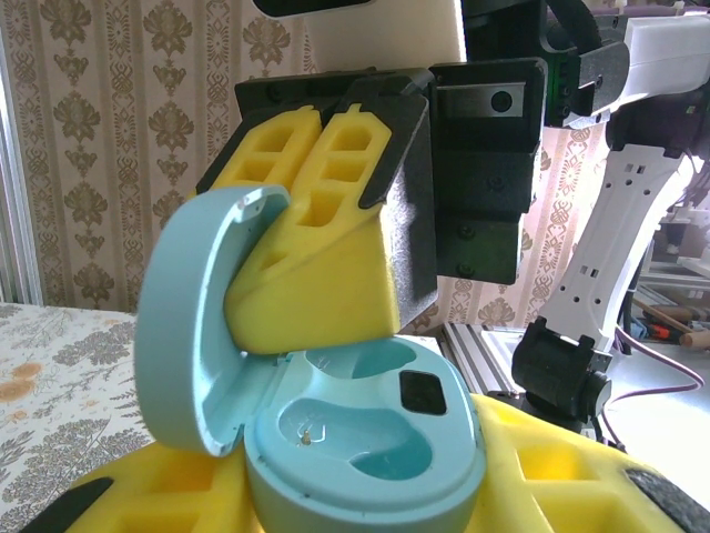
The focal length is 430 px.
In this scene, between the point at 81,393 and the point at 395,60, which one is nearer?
the point at 395,60

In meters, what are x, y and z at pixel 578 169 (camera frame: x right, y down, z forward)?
(0.356, -0.158, 0.696)

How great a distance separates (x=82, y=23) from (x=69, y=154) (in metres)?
0.19

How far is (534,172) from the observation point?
128 millimetres

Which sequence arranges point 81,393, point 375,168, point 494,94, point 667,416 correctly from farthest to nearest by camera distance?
point 667,416 → point 81,393 → point 494,94 → point 375,168

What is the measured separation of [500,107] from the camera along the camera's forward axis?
0.411 ft

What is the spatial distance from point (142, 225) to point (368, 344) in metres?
0.71

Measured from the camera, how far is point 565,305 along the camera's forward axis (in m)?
0.42

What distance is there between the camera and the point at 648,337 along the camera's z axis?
80.3 centimetres

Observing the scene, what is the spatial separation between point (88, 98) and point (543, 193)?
0.72m

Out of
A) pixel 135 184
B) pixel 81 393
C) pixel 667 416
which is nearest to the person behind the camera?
pixel 81 393

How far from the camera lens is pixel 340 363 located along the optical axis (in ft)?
0.32

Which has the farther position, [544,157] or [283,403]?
[544,157]

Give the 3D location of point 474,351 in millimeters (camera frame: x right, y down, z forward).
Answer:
(182, 133, 682)

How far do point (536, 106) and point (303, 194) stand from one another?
7.4 centimetres

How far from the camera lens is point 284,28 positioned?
0.62 m

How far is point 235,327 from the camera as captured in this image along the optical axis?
83 mm

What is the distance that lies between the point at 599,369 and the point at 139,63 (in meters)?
0.71

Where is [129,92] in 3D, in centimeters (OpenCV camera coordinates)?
(-34.4, -26.1, 64.1)

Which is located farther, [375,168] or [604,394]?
[604,394]

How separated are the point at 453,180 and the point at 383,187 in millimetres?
55

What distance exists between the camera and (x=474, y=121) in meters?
0.13

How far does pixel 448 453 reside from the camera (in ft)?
0.21
